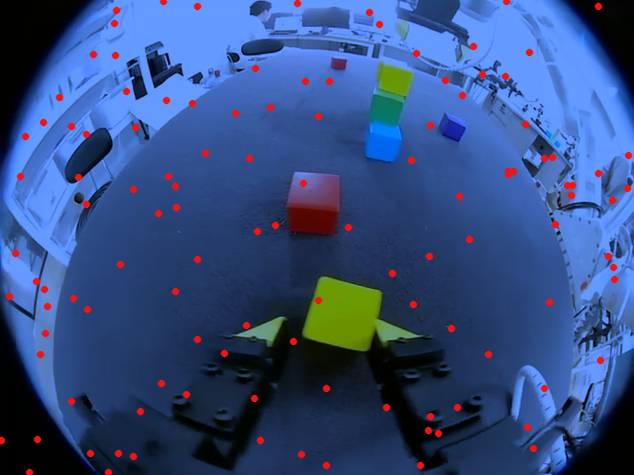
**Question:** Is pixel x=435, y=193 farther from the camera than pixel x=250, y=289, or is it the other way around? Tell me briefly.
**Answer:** Pixel x=435, y=193, by depth.

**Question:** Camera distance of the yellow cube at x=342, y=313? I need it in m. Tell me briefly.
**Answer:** Depth: 0.091 m.

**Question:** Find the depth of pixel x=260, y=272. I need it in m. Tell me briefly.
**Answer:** 0.129 m or so.

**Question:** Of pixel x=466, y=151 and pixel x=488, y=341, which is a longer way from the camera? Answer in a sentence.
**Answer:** I'd go with pixel x=466, y=151.

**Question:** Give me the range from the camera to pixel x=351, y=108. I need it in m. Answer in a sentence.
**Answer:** Pixel x=351, y=108 sits about 0.252 m away.

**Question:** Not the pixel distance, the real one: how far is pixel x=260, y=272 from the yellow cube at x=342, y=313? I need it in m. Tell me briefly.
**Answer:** Just about 0.064 m.

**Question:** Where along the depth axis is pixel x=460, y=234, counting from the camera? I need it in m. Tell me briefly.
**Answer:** Depth: 0.159 m.

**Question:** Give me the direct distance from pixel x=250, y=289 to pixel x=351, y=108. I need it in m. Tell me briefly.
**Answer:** Straight line: 0.268 m.

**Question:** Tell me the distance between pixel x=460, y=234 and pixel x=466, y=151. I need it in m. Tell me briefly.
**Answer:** Looks like 0.175 m.

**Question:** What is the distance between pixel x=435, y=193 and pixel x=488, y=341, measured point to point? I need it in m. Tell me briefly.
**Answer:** Roughly 0.144 m.

